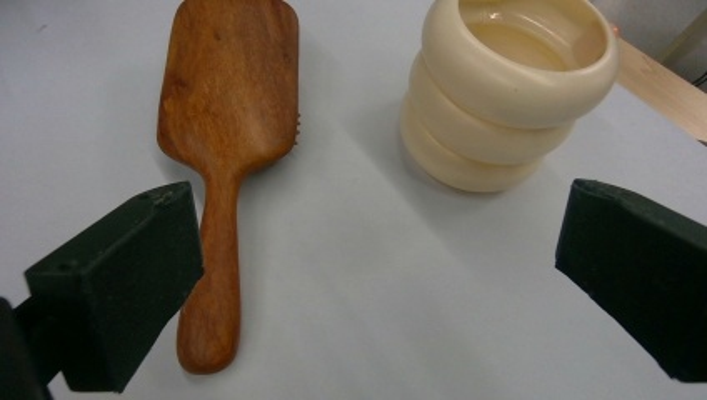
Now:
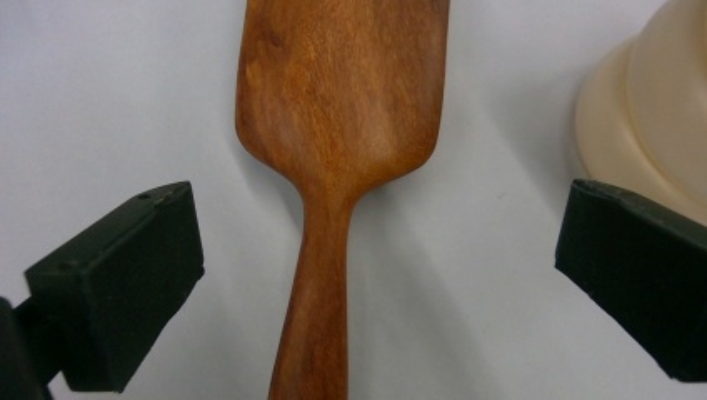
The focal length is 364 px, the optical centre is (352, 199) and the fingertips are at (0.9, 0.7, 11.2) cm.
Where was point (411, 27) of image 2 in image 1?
[270, 71]
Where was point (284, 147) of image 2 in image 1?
[189, 146]
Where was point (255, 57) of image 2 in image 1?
[170, 95]
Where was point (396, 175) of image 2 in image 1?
[267, 159]
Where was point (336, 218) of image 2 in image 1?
[226, 188]
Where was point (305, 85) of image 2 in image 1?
[202, 107]
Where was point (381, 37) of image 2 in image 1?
[250, 77]
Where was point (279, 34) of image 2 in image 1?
[185, 80]
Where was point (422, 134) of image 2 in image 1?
[282, 132]
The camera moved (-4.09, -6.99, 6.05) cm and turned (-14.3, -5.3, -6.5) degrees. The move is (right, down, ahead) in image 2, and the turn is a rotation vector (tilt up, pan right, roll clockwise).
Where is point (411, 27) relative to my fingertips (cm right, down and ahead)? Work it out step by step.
In image 1: (270, 71)
Lens distortion: small
Corrected for the turn = (270, 71) rotated by (14.3, 5.3, 6.5) degrees = (318, -48)
Parallax in x = 318 - 411 = -93 px
Pixels from centre = 318 - 352 = -34 px
Depth = (focal length * move right - pixels from centre * move ahead) / parallax = (364 * (-4.09) - (-34) * 6.05) / (-93) = (-1488.76 - (-205.7)) / (-93) = -1283.06 / (-93) = 13.8 cm
Right of the camera = (x - centre x) * depth / focal length = (411 - 352) * 13.8 / 364 = 2.2 cm
Down from the camera = (y - centre y) * depth / focal length = (27 - 199) * 13.8 / 364 = -6.5 cm
Offset = (right, down, depth) - fingertips = (2.2, -6.5, 13.8) - (0.9, 0.7, 11.2) = (1.3, -7.2, 2.6) cm
Between the fingers? no
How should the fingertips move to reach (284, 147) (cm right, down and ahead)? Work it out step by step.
In image 1: (189, 146)
Lens distortion: small
Corrected for the turn = (189, 146) rotated by (14.3, 5.3, 6.5) degrees = (230, 34)
Parallax in y = 34 - 147 = -113 px
Pixels from centre = 34 - 199 = -165 px
Depth = (focal length * move down - pixels from centre * move ahead) / parallax = (364 * (-6.99) - (-165) * 6.05) / (-113) = (-2544.36 - (-998.25)) / (-113) = -1546.11 / (-113) = 13.7 cm
Right of the camera = (x - centre x) * depth / focal length = (284 - 352) * 13.7 / 364 = -2.6 cm
Down from the camera = (y - centre y) * depth / focal length = (147 - 199) * 13.7 / 364 = -2.0 cm
Offset = (right, down, depth) - fingertips = (-2.6, -2.0, 13.7) - (0.9, 0.7, 11.2) = (-3.5, -2.7, 2.5) cm
Between the fingers? no
